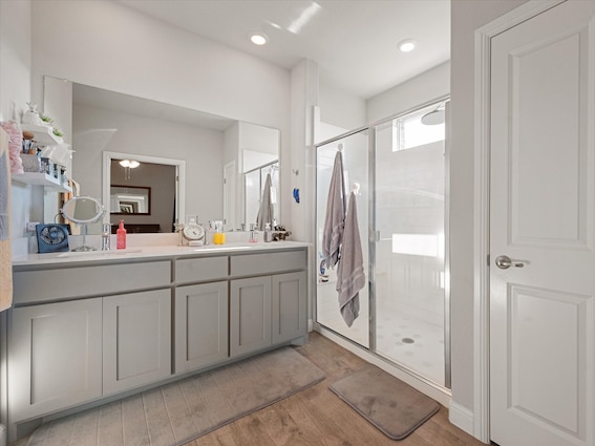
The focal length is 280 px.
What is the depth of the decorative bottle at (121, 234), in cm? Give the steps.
Edges: (122, 219), (121, 249)
Physical size: about 22.2 cm
Apparent size = sqrt((122 - 121)^2 + (249 - 219)^2) = 30 px
Distance = focal length * physical size / apparent size = 280 * 22.2 / 30 = 207.2 cm
